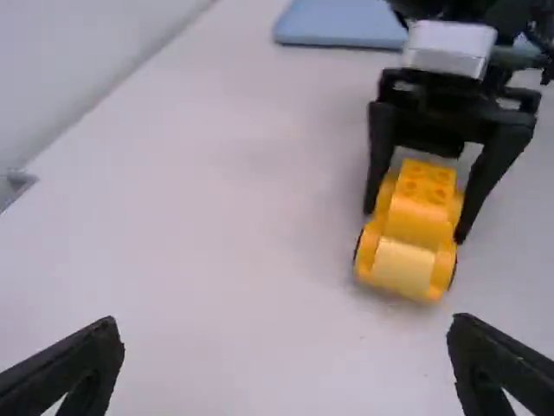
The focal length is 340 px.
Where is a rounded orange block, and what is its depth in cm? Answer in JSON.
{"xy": [404, 256], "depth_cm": 19.8}
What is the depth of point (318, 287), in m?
0.237
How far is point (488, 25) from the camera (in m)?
0.167
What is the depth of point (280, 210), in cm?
28.6
